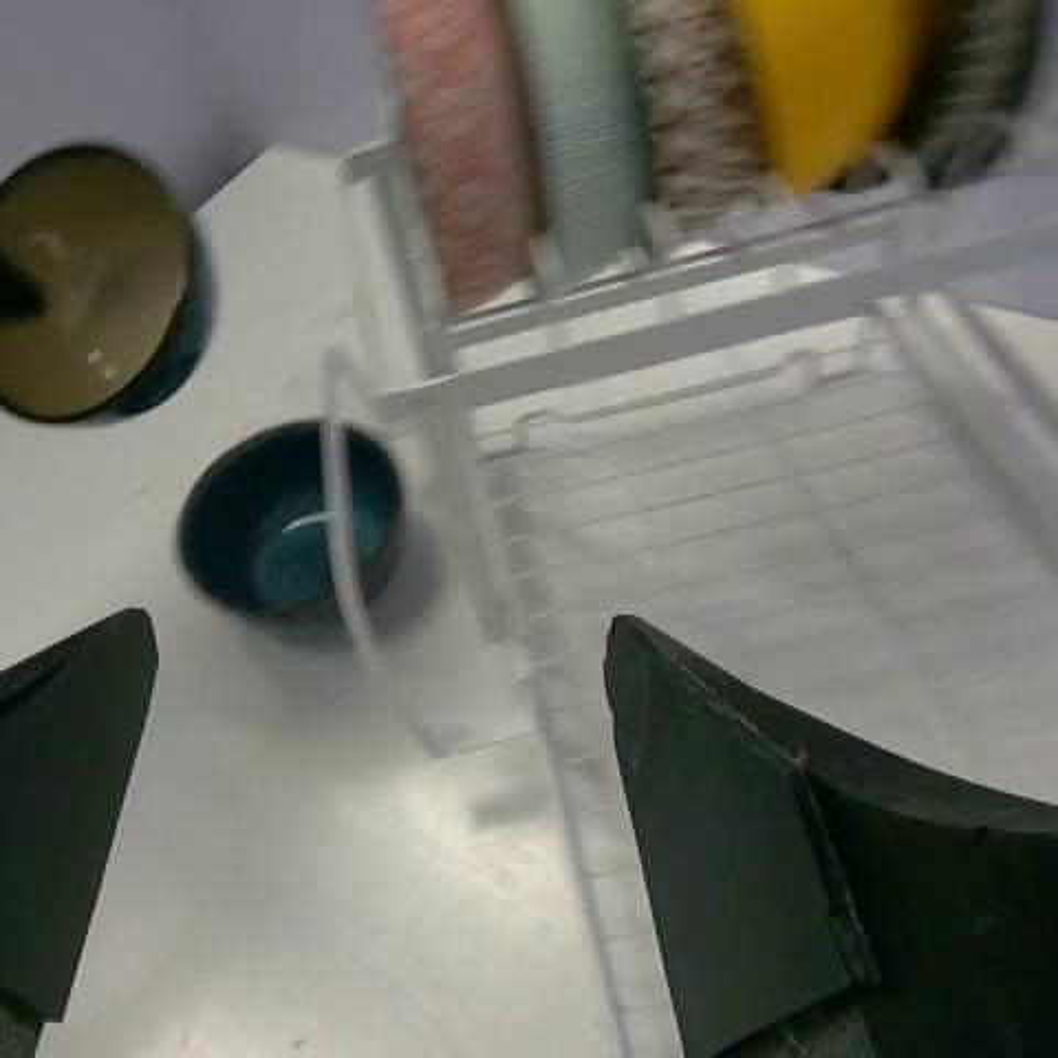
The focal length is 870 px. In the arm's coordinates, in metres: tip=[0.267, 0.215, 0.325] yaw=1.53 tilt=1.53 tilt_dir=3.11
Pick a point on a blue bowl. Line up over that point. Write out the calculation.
Blue bowl: at (294, 523)
Where the gripper would land: (573, 977)
Error right in the image ≈ -0.150 m
Error up in the image ≈ 0.274 m
Image right, in the arm's axes = (cos(yaw), sin(yaw)) = (cos(1.53), sin(1.53)) = (0.041, 0.999)
Image up, in the arm's axes = (-sin(yaw), cos(yaw)) = (-0.999, 0.041)
Move = error right * image right + error up * image up = -0.150 * (0.041, 0.999) + 0.274 * (-0.999, 0.041) = (-0.280, -0.139) m
Target = tip + move = (0.267, 0.215) + (-0.280, -0.139) = (-0.013, 0.076) m
Distance to move = sqrt((-0.280)^2 + (-0.139)^2) = 0.313 m
Already lined up (within 0.02 m)? 0.313 >= 0.02, so no
